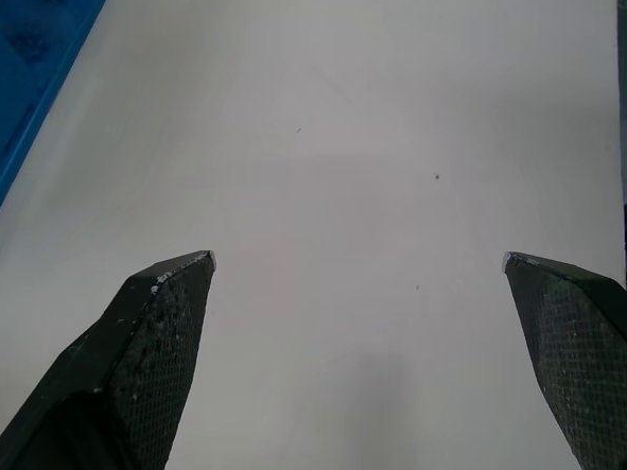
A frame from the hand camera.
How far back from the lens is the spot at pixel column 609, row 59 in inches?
7.6 inches
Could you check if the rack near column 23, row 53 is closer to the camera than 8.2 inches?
Yes
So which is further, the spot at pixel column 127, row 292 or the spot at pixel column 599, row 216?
The spot at pixel column 599, row 216
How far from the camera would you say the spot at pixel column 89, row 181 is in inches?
6.2 inches
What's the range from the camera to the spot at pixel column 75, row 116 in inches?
6.6 inches
